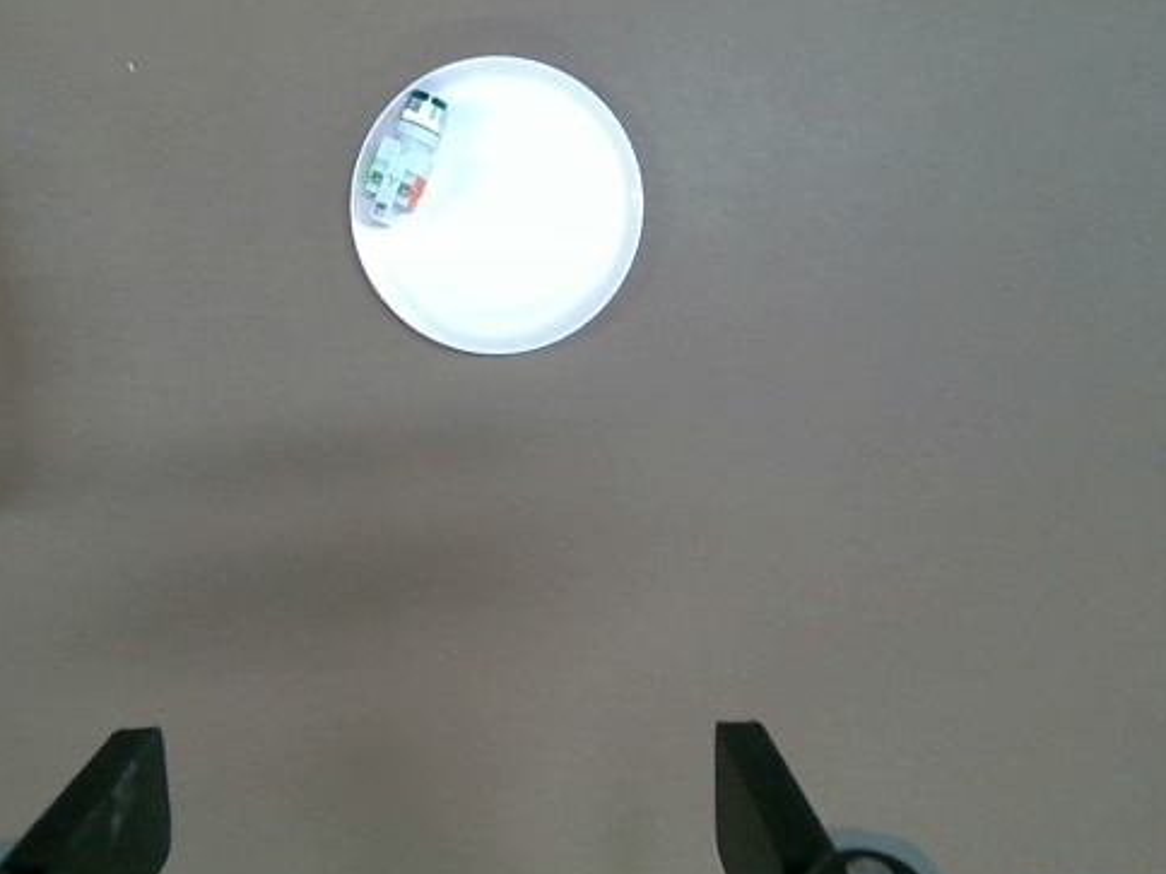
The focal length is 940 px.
Input: Set the gripper width for the plate at (x=521, y=237): how wide is it (metres)?
Output: ~0.184 m.
